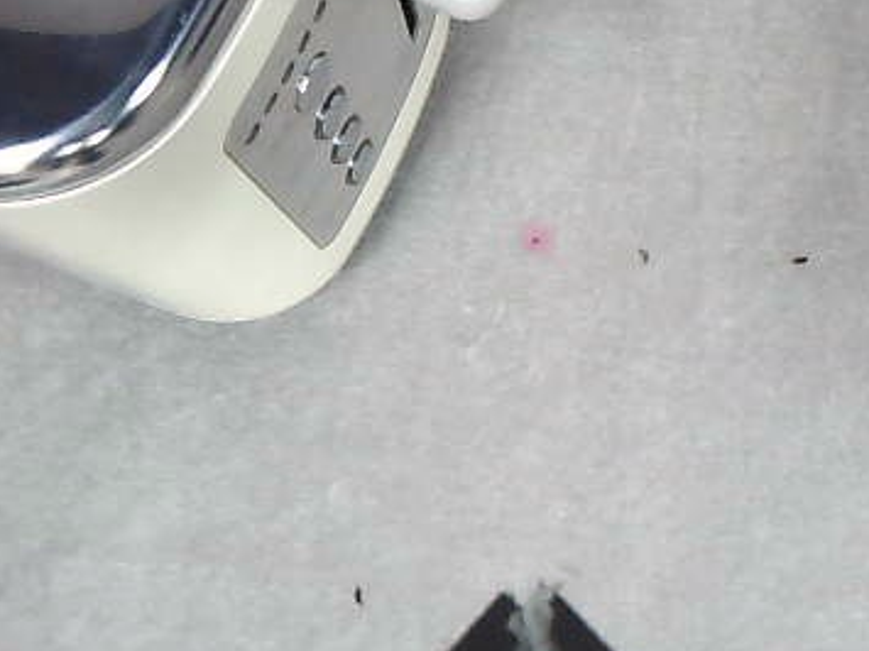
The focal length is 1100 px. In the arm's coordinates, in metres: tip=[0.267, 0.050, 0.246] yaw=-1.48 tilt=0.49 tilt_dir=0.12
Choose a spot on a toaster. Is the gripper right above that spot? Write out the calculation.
Toaster: at (128, 45)
Where the gripper would land: (554, 564)
Error right in the picture ≈ -0.072 m
Error up in the picture ≈ 0.091 m
Picture right, in the arm's axes = (cos(yaw), sin(yaw)) = (cos(-1.48), sin(-1.48)) = (0.091, -0.996)
Picture up, in the arm's axes = (-sin(yaw), cos(yaw)) = (0.996, 0.091)
Move = error right * picture right + error up * picture up = -0.072 * (0.091, -0.996) + 0.091 * (0.996, 0.091) = (0.084, 0.080) m
New position = tip + move = (0.267, 0.050) + (0.084, 0.080) = (0.351, 0.130) m
Distance to move = sqrt(0.084^2 + 0.080^2) = 0.116 m
Lined up (within 0.02 m)? 0.116 >= 0.02, so no
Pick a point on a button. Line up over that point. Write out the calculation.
Button: at (329, 113)
Where the gripper would land: (554, 564)
Error right in the picture ≈ -0.054 m
Error up in the picture ≈ 0.108 m
Picture right, in the arm's axes = (cos(yaw), sin(yaw)) = (cos(-1.48), sin(-1.48)) = (0.091, -0.996)
Picture up, in the arm's axes = (-sin(yaw), cos(yaw)) = (0.996, 0.091)
Move = error right * picture right + error up * picture up = -0.054 * (0.091, -0.996) + 0.108 * (0.996, 0.091) = (0.103, 0.064) m
New position = tip + move = (0.267, 0.050) + (0.103, 0.064) = (0.370, 0.114) m
Distance to move = sqrt(0.103^2 + 0.064^2) = 0.121 m
Lined up before the move (within 0.02 m)? 0.121 >= 0.02, so no
